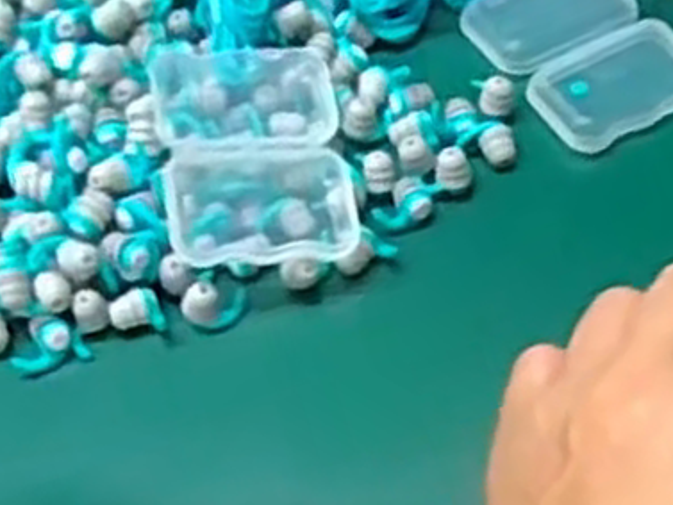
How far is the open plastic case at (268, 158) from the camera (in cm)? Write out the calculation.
Opposite edges: (254, 48), (254, 266)
Physical size ≈ 6.6 cm
Size in pixels = 266 − 48 = 218 px
Focal length ≈ 1340 px
Depth = focal length × physical size ÷ size in pixels = 1340 × 6.6 ÷ 218 = 40.6 cm
